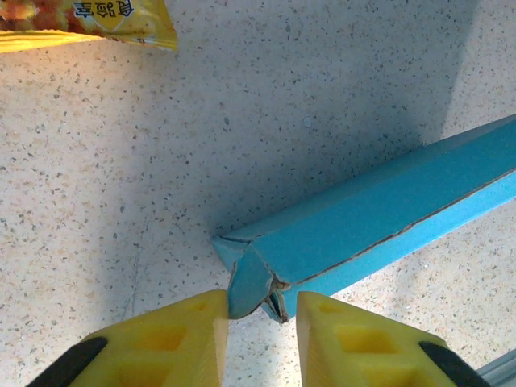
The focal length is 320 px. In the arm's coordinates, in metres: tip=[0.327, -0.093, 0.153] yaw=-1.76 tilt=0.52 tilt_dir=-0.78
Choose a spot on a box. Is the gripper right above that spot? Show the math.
Box: pixel (364, 226)
Going straight down, the gripper lands at: (257, 302)
Gap right in the picture ~ 0.042 m
Gap up in the picture ~ 0.021 m
Picture right, in the arm's axes = (cos(yaw), sin(yaw)) = (cos(-1.76), sin(-1.76)) = (-0.188, -0.982)
Picture up, in the arm's axes = (-sin(yaw), cos(yaw)) = (0.982, -0.188)
Move = gap right * picture right + gap up * picture up = 0.042 * (-0.188, -0.982) + 0.021 * (0.982, -0.188) = (0.013, -0.045) m
Target = tip + move = (0.327, -0.093) + (0.013, -0.045) = (0.340, -0.138) m
Length of the move = sqrt(0.013**2 + (-0.045)**2) = 0.047 m
Lined up (within 0.02 m)? 0.047 >= 0.02, so no
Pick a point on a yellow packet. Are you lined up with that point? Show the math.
Yellow packet: pixel (89, 20)
Going straight down, the gripper lands at: (257, 302)
Gap right in the picture ~ -0.066 m
Gap up in the picture ~ 0.126 m
Picture right, in the arm's axes = (cos(yaw), sin(yaw)) = (cos(-1.76), sin(-1.76)) = (-0.188, -0.982)
Picture up, in the arm's axes = (-sin(yaw), cos(yaw)) = (0.982, -0.188)
Move = gap right * picture right + gap up * picture up = -0.066 * (-0.188, -0.982) + 0.126 * (0.982, -0.188) = (0.136, 0.041) m
Target = tip + move = (0.327, -0.093) + (0.136, 0.041) = (0.463, -0.052) m
Length of the move = sqrt(0.136**2 + 0.041**2) = 0.142 m
Lined up (within 0.02 m)? 0.142 >= 0.02, so no
